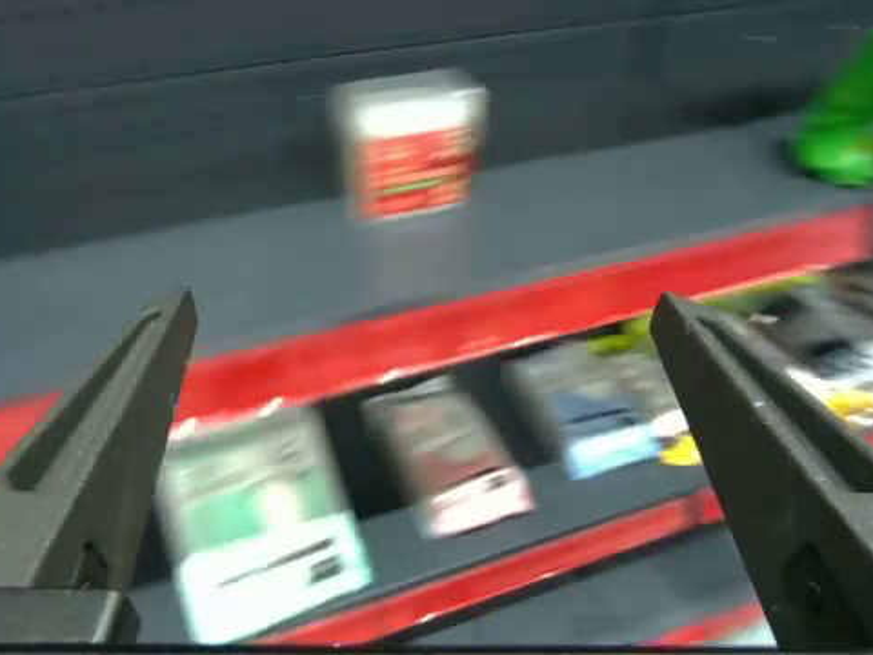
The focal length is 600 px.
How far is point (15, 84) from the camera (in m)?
0.524
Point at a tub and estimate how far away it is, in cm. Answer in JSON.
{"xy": [410, 142], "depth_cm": 41.8}
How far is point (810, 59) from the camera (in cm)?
68.9
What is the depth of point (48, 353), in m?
0.369
